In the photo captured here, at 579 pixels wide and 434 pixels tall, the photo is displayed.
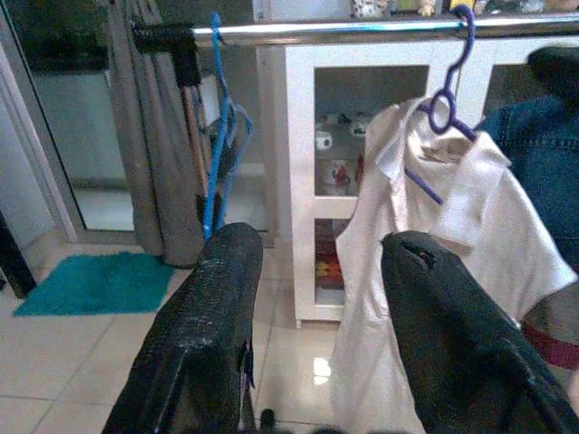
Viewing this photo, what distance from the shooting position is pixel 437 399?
0.072 meters

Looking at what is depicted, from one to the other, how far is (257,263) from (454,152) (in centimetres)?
34.6

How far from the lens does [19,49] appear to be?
1.176 m

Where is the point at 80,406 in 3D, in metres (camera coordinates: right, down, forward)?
(-0.514, 0.457, 0.889)

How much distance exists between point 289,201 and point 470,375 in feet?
2.904

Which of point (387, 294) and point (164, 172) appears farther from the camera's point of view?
point (164, 172)

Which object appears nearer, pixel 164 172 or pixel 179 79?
pixel 179 79

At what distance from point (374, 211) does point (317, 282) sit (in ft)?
2.148

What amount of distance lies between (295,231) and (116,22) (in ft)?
2.387

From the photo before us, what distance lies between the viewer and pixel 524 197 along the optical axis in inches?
13.37

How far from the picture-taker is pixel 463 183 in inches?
13.76

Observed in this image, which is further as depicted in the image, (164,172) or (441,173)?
(164,172)

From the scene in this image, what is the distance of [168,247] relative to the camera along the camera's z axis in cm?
128.2

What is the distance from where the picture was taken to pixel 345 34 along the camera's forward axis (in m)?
0.344

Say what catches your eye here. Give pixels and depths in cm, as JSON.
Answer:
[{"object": "white shirt", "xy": [369, 262], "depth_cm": 50.6}]

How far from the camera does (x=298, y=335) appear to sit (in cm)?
105.4

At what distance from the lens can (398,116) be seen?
1.286ft

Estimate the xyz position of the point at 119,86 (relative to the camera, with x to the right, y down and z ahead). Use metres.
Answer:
(-0.488, -0.372, 1.031)
